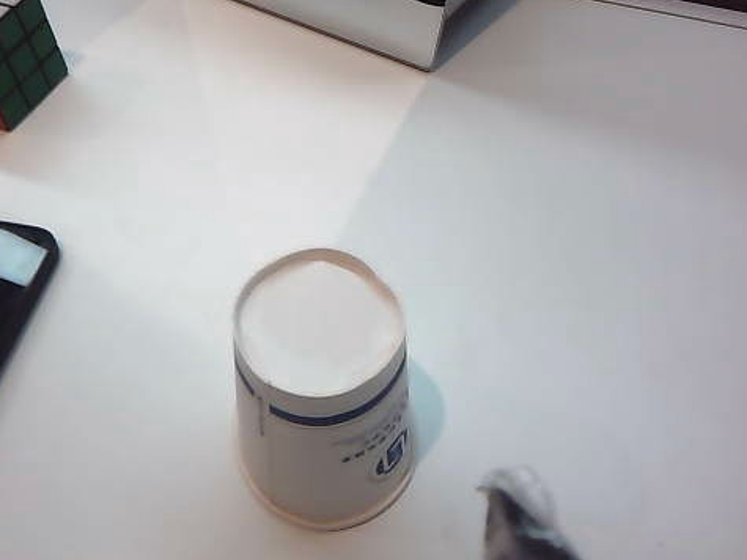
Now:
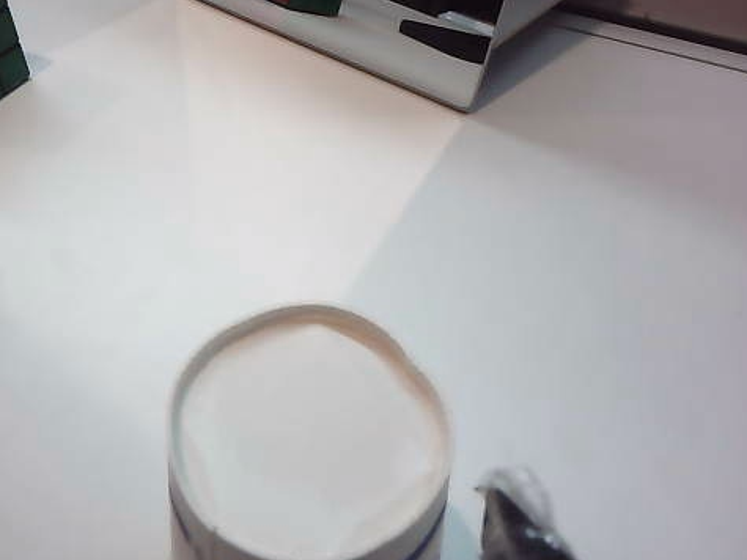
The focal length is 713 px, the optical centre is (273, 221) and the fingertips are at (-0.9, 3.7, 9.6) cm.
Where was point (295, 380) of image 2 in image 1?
[308, 296]
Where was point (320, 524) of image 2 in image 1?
[329, 374]
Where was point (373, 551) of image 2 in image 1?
[361, 385]
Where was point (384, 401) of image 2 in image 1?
[364, 303]
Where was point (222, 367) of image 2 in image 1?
[263, 291]
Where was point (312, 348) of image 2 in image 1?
[317, 275]
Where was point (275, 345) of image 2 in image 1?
[295, 275]
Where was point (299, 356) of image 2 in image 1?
[310, 280]
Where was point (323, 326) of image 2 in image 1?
[323, 261]
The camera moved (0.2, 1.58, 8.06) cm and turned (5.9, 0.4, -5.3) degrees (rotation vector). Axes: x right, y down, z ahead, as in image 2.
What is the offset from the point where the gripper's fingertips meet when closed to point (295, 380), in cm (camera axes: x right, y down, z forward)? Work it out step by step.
Match in image 1: (308, 296)
Lens distortion: small
Without the rotation = (308, 296) rotated by (-5.9, -0.4, 5.3) degrees = (293, 374)
Disparity in y = 374 - 380 = -6 px, too small to triangulate
Depth ~ 14.0 cm
Right of the camera = (x - centre x) * depth / focal length = (295 - 273) * 14.0 / 713 = 0.4 cm
Down from the camera = (y - centre y) * depth / focal length = (380 - 221) * 14.0 / 713 = 3.1 cm
From the fingertips = (right, down, depth) - fingertips = (0.4, 3.1, 14.0) - (-0.9, 3.7, 9.6) = (1.3, -0.6, 4.4) cm
Between the fingers? no
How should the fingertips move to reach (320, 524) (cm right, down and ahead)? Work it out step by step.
Match in image 1: (329, 374)
Lens distortion: small
Without the rotation = (329, 374) rotated by (-5.9, -0.4, 5.3) degrees = (307, 457)
Disparity in y = 457 - 524 = -67 px
Pixels from centre = 457 - 221 = 236 px
Depth = (focal length * move down - pixels from centre * move ahead) / disparity = (713 * 1.58 - 236 * 8.06) / (-67) = (1126.54 - 1902.16) / (-67) = -775.62 / (-67) = 11.6 cm
Right of the camera = (x - centre x) * depth / focal length = (320 - 273) * 11.6 / 713 = 0.8 cm
Down from the camera = (y - centre y) * depth / focal length = (524 - 221) * 11.6 / 713 = 4.9 cm
From the fingertips = (right, down, depth) - fingertips = (0.8, 4.9, 11.6) - (-0.9, 3.7, 9.6) = (1.7, 1.2, 2.0) cm
Between the fingers? no
